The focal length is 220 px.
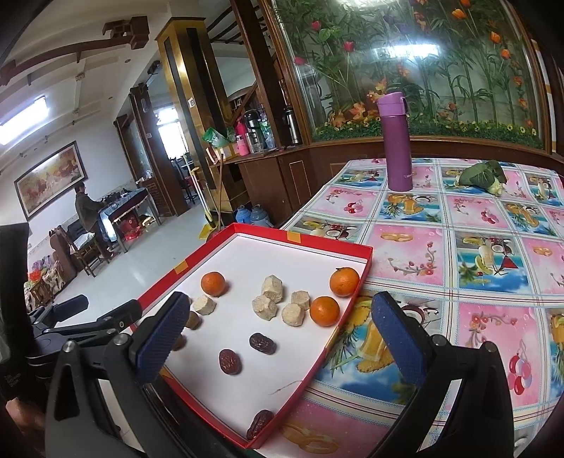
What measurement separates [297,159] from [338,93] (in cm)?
57.6

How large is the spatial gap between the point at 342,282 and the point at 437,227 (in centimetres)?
21.7

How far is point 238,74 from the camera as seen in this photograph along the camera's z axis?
4208 millimetres

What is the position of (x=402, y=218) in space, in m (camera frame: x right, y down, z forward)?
(0.225, -0.025, 0.350)

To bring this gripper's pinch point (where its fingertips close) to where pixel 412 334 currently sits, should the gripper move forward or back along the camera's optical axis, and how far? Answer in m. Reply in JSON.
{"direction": "back", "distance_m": 0.061}

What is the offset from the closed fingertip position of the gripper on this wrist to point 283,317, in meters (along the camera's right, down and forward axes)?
(0.003, 0.054, 0.092)

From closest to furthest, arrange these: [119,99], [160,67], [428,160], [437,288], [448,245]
[437,288] → [448,245] → [428,160] → [160,67] → [119,99]

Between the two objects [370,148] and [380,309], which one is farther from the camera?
[370,148]

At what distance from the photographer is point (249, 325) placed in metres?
0.23

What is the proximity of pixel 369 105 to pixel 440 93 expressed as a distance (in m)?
0.50

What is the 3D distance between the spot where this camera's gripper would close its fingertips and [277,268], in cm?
18.2

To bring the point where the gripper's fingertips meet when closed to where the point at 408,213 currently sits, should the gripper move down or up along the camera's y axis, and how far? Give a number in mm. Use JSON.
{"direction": "up", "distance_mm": 72}

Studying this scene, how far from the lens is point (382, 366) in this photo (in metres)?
0.15

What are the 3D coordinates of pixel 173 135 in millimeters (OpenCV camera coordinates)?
(-2471, -2261, 4253)

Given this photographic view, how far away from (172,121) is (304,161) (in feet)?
14.53

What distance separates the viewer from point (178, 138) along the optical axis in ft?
14.01

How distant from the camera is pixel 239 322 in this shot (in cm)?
23.9

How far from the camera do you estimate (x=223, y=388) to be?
168 mm

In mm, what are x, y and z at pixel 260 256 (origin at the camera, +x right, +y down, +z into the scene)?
(-30, 38, 347)

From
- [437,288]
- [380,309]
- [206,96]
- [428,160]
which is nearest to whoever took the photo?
[380,309]

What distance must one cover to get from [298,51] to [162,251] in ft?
8.49

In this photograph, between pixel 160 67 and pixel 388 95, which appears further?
pixel 160 67

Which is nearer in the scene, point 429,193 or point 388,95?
point 388,95

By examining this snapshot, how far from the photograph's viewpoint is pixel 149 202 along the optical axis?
10.943 feet

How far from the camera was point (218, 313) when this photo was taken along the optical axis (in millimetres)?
256

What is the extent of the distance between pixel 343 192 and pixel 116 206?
11.682 feet

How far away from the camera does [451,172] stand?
425 mm
